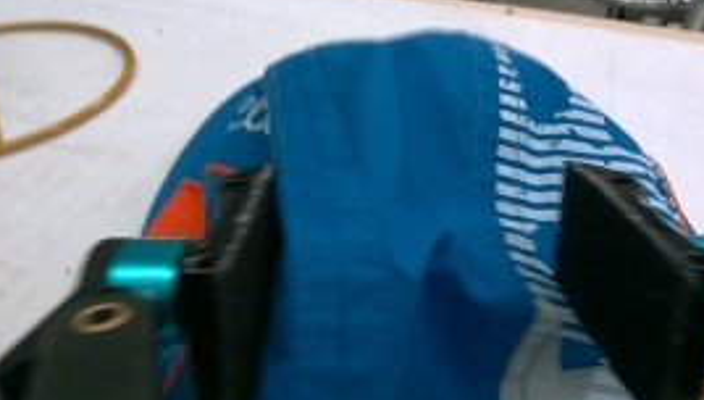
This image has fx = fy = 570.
Question: Tell me the distance from the camera to the point at (130, 35).
Answer: 36.9 cm.

Question: Camera-wise, the point at (14, 180) or the point at (169, 290), which is closer?
Answer: The point at (169, 290).

Question: From this vantage point, how far off is the point at (208, 288)?
Answer: 7.1 cm.

Question: depth of the point at (187, 75)
Answer: 32.5 cm.

Question: What's the 3D distance the point at (676, 80) to the point at (169, 290)?
Answer: 33.9 cm.

Question: what is distance of the point at (156, 153) to the camera
Answer: 26.2 cm.

Question: camera to the point at (676, 80) distance pls
Answer: 32.4 cm.

Question: How much distance lies between the point at (156, 153) and the point at (208, 288), point to point?
Answer: 20.7 cm.

